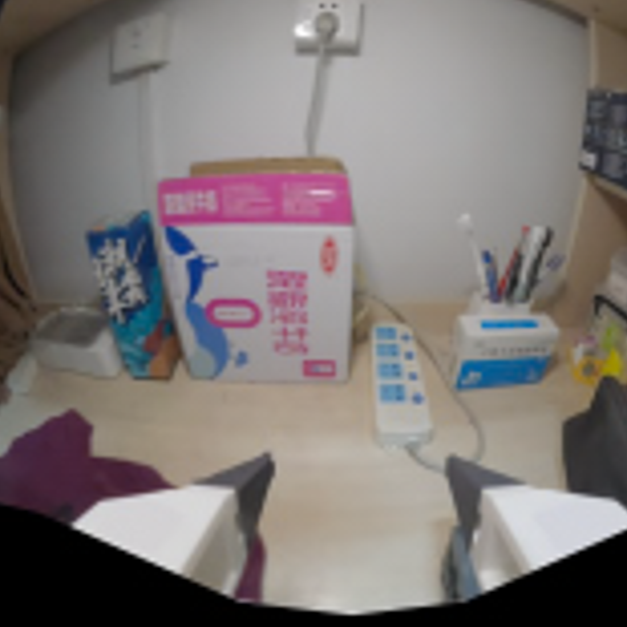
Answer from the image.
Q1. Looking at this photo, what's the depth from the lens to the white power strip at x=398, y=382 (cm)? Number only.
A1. 43

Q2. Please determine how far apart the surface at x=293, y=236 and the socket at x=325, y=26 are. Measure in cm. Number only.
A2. 29

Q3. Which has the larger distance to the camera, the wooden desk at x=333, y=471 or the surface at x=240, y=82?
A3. surface at x=240, y=82

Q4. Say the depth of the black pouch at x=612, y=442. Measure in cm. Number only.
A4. 24

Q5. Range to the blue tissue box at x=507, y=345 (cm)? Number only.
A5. 41

